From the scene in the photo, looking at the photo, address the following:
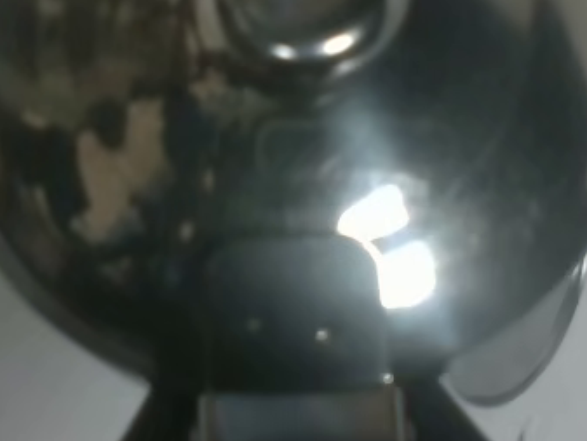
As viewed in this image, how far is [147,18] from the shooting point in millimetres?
106

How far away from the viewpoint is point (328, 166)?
108 mm

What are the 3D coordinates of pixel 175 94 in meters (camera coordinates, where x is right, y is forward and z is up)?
(-0.012, 0.107, 0.013)

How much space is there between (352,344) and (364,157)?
0.067 ft

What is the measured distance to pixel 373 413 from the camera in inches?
3.84

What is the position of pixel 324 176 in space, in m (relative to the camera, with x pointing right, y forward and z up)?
(0.003, 0.108, 0.004)

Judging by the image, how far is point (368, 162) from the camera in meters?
0.109

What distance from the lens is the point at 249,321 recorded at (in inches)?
3.93

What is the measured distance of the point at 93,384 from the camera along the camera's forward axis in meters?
0.240

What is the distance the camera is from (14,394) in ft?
0.735

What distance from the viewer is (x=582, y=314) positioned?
0.419 metres

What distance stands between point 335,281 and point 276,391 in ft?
0.038

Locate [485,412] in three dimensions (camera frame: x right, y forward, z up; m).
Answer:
(0.066, 0.376, -0.066)

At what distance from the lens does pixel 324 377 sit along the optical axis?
3.87 inches
